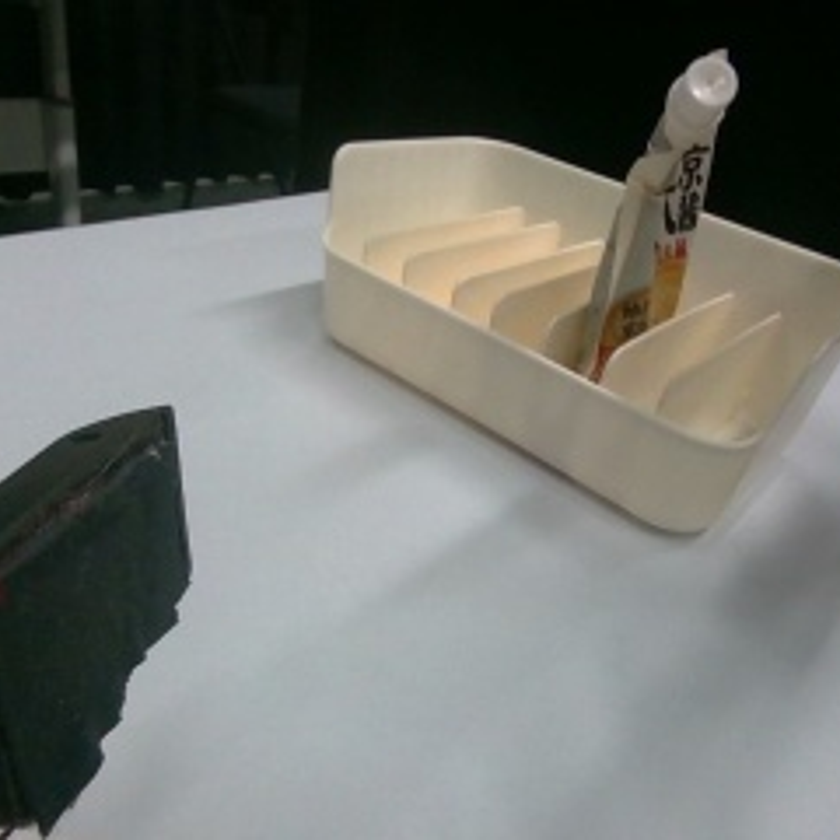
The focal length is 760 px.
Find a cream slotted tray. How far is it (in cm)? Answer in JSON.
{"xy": [467, 232], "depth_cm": 39.3}
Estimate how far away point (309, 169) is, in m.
1.550
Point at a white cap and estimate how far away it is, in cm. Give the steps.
Pixel: (701, 92)
Edges: (672, 85), (722, 110)
Size in the image = √((722 − 672)² + (110 − 85)²) = 56 px
True size ≈ 1.9 cm
Distance from the camera = focal length × true size ÷ size in the image = 760 × 1.9 ÷ 56 = 25.8 cm
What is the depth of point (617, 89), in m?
1.092
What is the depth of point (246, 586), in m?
0.238
